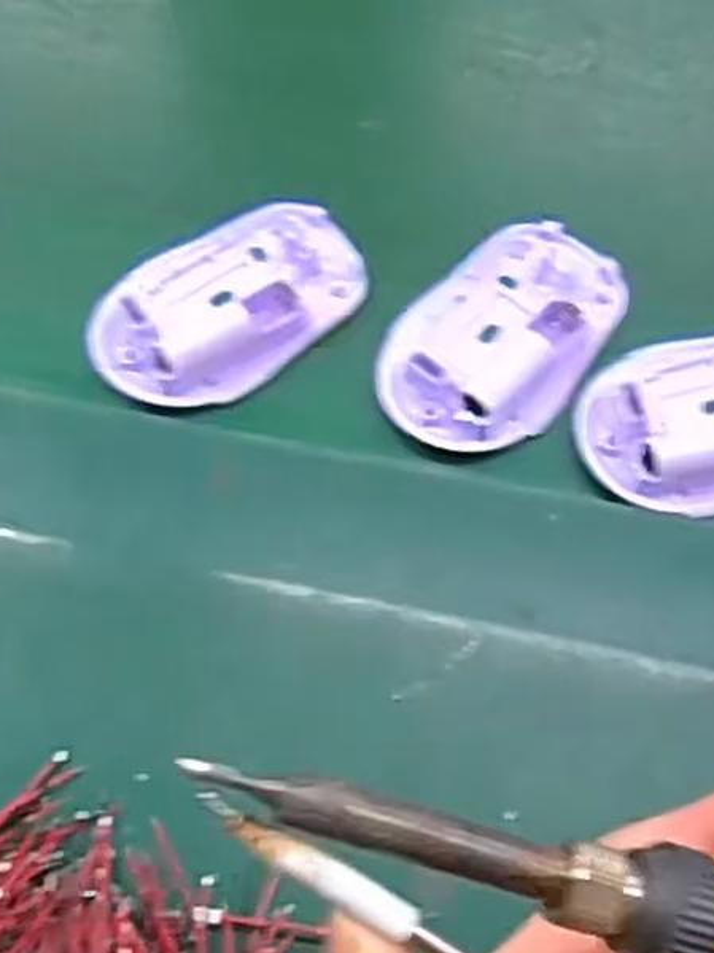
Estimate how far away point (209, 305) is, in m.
0.40
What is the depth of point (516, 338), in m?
0.39
